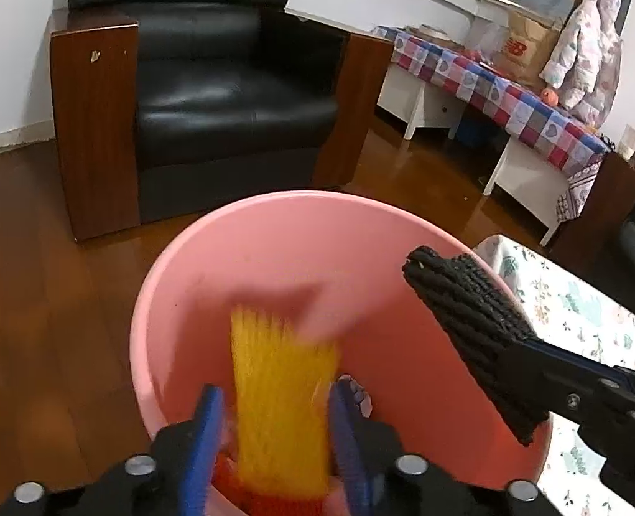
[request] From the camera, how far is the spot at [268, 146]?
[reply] It's roughly 97.7 cm from the lens.
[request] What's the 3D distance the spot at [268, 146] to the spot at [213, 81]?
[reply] I get 25.0 cm.
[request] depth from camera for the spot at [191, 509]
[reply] Its depth is about 6.4 cm.
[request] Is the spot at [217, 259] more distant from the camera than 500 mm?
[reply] no
